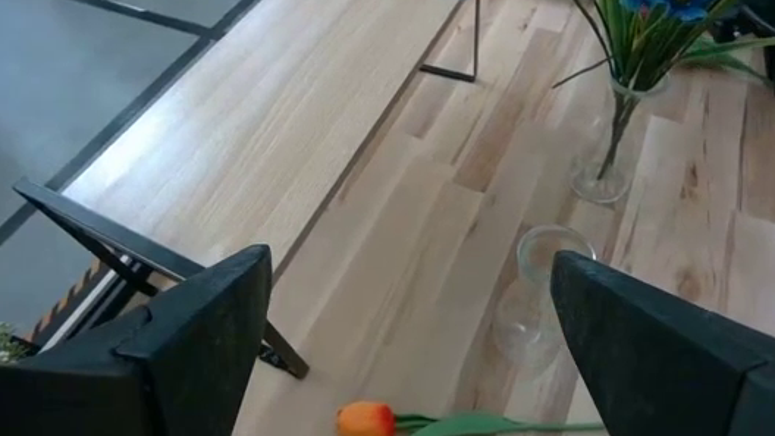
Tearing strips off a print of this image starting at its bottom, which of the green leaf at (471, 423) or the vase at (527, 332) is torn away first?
the green leaf
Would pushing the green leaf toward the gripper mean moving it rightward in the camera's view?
no
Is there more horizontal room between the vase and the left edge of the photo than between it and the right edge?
yes
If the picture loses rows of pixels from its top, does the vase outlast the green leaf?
no
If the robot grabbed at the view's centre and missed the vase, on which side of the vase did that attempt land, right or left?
left
